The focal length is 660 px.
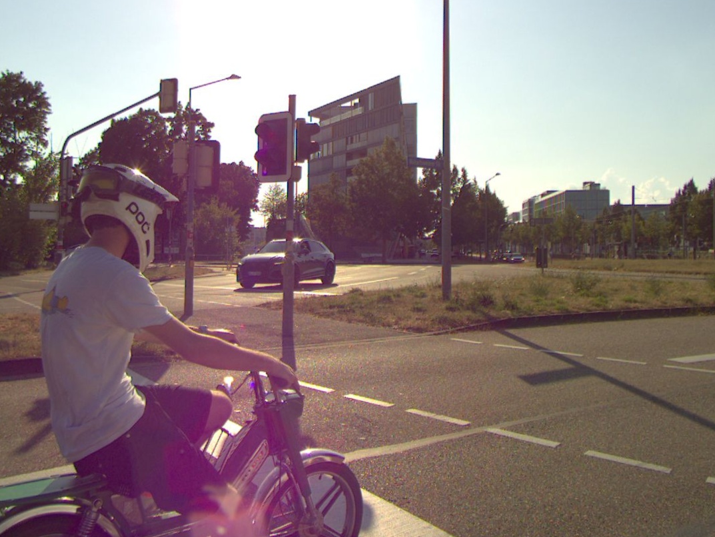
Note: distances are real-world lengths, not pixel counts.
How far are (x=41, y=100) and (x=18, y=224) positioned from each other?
1800 inches

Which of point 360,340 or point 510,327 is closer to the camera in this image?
point 360,340

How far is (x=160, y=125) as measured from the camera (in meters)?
65.0

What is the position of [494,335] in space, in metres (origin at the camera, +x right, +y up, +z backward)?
(1.94, -0.92, -10.06)

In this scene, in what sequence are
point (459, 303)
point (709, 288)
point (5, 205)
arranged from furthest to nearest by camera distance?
point (5, 205) > point (709, 288) > point (459, 303)

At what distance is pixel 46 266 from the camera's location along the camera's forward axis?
79.5 inches

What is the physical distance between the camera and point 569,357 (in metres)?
8.35

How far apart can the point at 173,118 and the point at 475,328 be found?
5823 centimetres

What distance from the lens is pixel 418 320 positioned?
11.1 metres

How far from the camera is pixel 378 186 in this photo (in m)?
72.1

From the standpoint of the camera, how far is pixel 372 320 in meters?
11.3

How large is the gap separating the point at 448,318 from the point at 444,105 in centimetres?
544

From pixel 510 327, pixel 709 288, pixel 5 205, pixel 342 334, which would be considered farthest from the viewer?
pixel 5 205

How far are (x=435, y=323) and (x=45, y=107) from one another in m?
69.4

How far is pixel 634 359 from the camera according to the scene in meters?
8.46

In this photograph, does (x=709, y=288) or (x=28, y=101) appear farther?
(x=28, y=101)

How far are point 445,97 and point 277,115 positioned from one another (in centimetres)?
628

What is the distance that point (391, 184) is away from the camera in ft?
230

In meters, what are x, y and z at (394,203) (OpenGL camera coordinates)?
(3.89, 6.88, -73.35)

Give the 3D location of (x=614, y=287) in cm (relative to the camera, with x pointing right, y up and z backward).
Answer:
(614, -40, -1725)

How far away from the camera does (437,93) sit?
14.6 m

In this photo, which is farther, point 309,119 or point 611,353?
point 309,119

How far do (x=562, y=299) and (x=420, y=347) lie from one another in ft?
19.8
